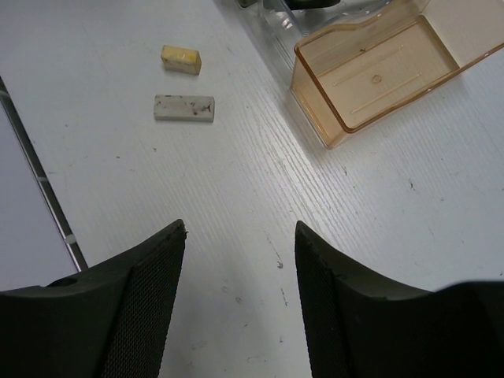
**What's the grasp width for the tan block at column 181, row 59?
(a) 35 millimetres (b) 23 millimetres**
b

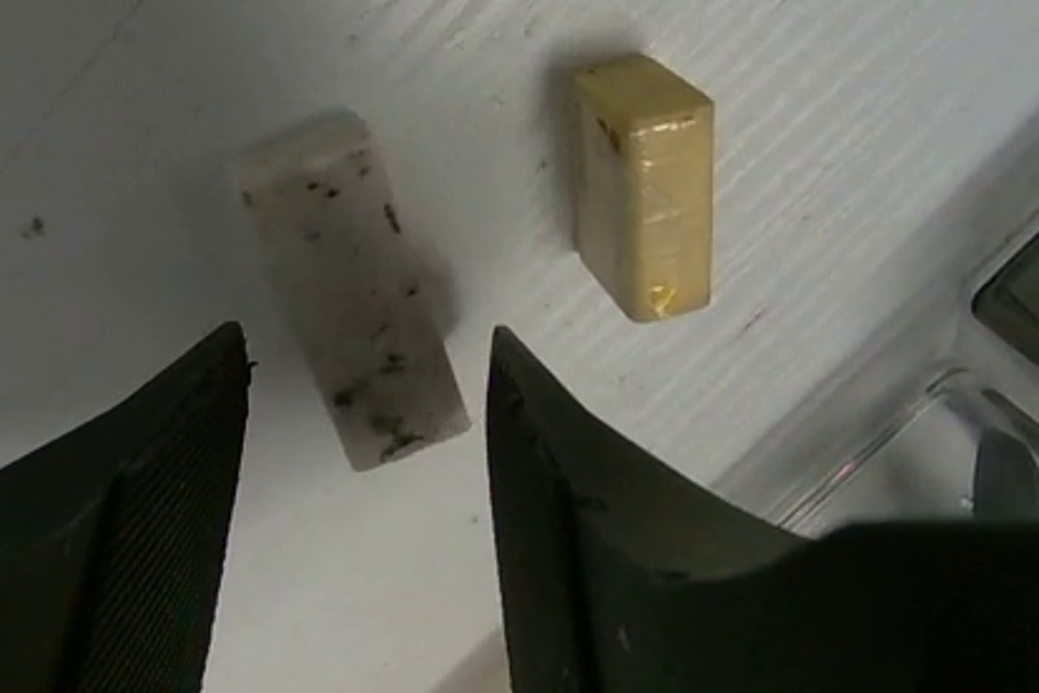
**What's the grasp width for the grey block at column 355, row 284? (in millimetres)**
20 millimetres

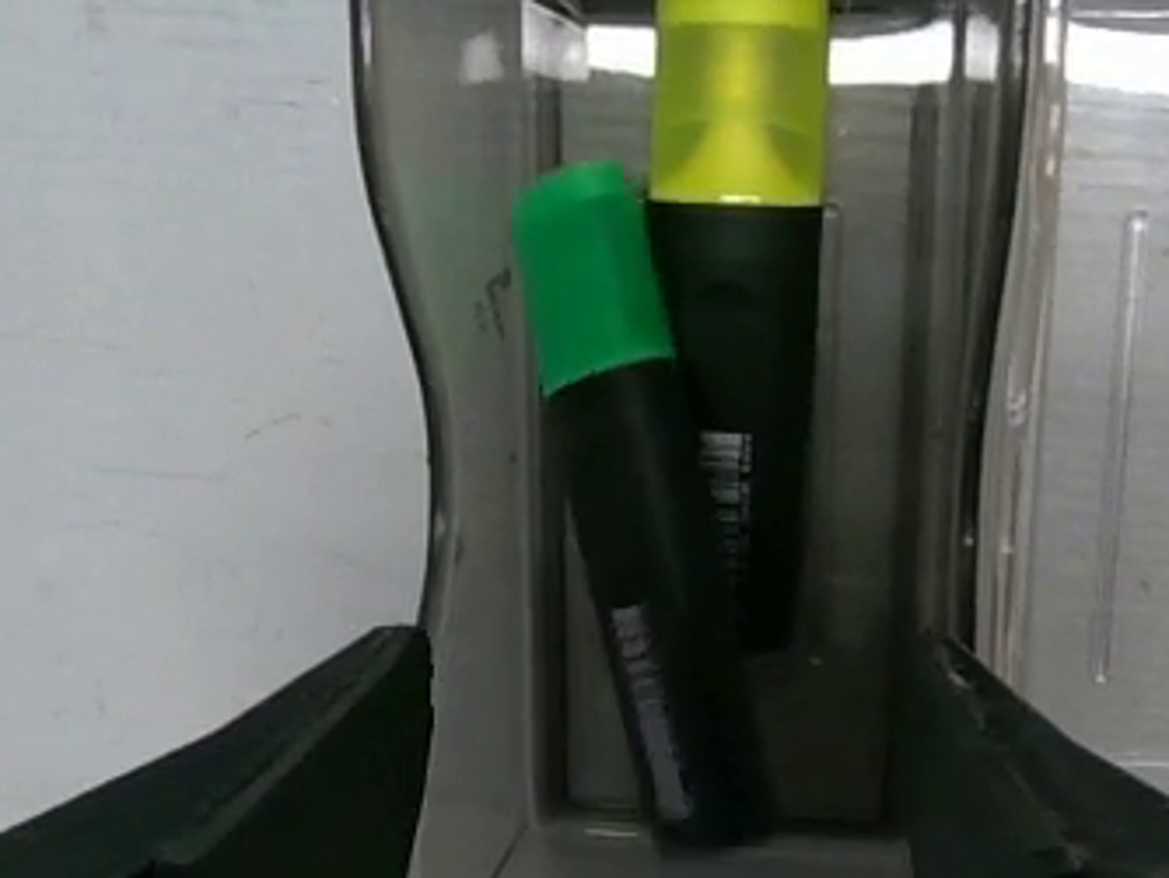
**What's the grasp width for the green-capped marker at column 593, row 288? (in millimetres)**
21 millimetres

